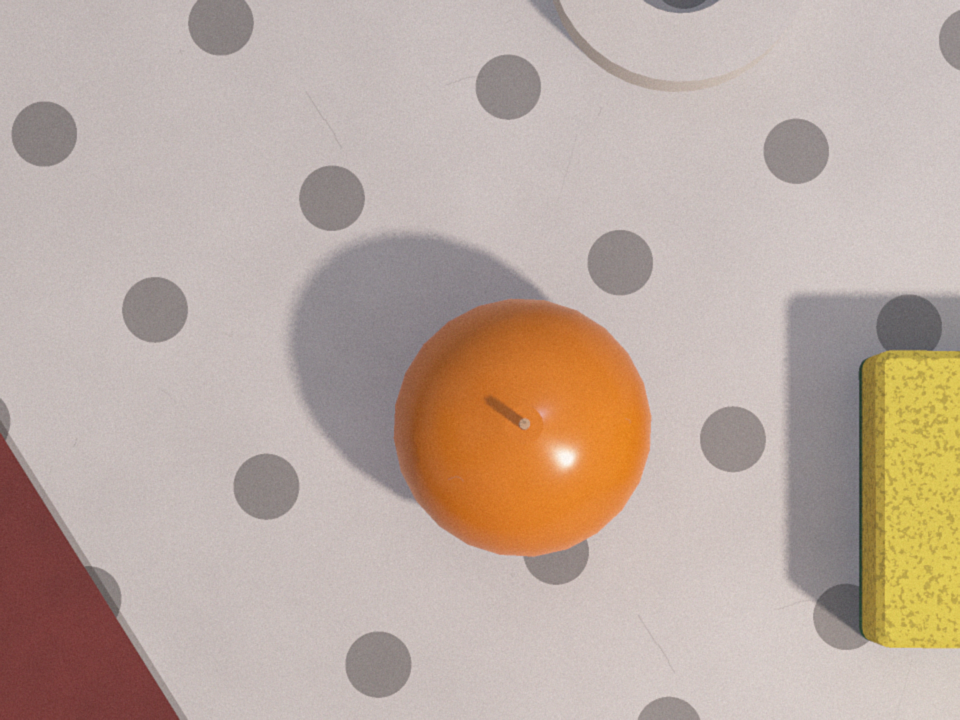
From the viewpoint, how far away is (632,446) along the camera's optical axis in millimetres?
687

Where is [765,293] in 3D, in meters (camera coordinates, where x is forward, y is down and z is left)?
(0.735, -0.017, -0.073)

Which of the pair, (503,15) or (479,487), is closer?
(479,487)

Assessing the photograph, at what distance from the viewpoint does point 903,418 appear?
27.54 inches

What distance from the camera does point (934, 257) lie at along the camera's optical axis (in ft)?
2.41

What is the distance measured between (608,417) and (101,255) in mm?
145

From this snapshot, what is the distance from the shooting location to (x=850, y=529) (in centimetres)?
73.3

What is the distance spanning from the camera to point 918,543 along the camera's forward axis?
0.70 m

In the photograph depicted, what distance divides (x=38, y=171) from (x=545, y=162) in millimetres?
130

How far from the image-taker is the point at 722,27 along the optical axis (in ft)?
2.36

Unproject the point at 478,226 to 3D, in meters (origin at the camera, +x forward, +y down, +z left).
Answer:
(0.736, -0.034, 0.000)

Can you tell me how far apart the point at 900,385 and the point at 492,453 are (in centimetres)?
10.4

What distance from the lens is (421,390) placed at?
0.69m

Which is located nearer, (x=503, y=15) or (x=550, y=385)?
(x=550, y=385)

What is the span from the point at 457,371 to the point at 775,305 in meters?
0.10

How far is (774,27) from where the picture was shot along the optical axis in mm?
719

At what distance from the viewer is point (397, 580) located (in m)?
0.73

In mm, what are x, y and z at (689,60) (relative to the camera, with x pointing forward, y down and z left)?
(719, -75, -53)

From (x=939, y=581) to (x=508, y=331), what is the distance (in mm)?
122

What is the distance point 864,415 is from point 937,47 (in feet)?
0.32
